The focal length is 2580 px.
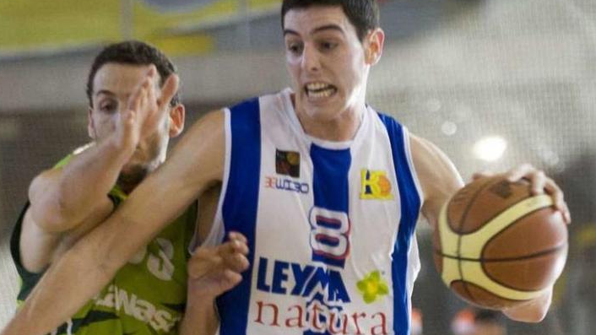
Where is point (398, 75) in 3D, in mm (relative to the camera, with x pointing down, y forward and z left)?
(-625, 17519, -685)

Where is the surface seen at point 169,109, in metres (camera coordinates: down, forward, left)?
(-0.16, 7.19, 0.36)

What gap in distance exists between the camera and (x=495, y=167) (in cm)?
1712

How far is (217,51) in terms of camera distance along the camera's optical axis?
1857 centimetres

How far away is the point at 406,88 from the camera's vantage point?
1749cm

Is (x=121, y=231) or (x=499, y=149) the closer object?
(x=121, y=231)

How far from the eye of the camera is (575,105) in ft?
57.8

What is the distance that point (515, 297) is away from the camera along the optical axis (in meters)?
6.47

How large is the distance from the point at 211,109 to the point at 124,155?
11.5 meters

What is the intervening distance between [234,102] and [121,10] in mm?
2654

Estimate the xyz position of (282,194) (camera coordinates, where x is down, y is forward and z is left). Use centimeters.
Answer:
(7, 664, 4)

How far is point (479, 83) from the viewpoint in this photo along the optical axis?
17757 mm

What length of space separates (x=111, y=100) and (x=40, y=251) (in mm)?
509

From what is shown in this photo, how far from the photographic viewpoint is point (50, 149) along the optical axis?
1827 centimetres

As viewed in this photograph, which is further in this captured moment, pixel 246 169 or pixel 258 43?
pixel 258 43

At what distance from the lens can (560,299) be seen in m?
16.6

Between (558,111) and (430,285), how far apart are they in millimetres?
1534

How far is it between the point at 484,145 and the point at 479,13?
3.38 ft

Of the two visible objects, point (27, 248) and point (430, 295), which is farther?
point (430, 295)

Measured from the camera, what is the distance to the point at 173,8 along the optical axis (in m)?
20.2

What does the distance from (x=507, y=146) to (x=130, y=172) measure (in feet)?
34.9
